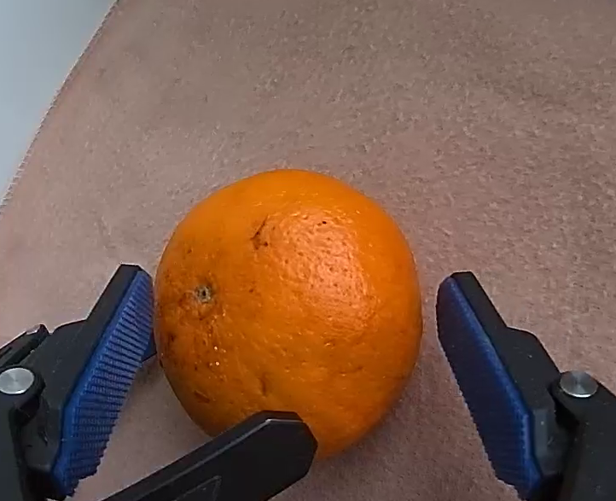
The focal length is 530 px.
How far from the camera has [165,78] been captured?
0.704 feet

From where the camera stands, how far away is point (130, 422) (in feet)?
0.605

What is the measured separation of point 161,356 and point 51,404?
0.168 feet

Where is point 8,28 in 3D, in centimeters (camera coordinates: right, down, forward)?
(-14.6, -10.0, 20.6)

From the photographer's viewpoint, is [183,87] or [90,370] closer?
[90,370]

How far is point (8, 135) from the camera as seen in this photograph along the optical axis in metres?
0.232

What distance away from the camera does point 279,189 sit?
11.9cm

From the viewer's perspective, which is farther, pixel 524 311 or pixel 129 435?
pixel 129 435

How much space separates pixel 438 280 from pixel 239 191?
0.197 ft

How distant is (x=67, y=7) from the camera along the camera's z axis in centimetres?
22.6

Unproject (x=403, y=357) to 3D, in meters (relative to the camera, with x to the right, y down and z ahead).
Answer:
(0.021, 0.024, 0.116)

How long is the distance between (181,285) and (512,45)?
11.7cm

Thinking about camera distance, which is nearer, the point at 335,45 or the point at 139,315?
the point at 139,315

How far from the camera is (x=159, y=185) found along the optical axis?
0.202 metres

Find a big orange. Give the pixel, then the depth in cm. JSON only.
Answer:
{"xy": [286, 312], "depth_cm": 10.6}

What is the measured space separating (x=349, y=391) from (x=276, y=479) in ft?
0.079

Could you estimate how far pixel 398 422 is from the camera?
14.1 centimetres

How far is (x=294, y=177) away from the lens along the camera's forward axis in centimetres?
12.3
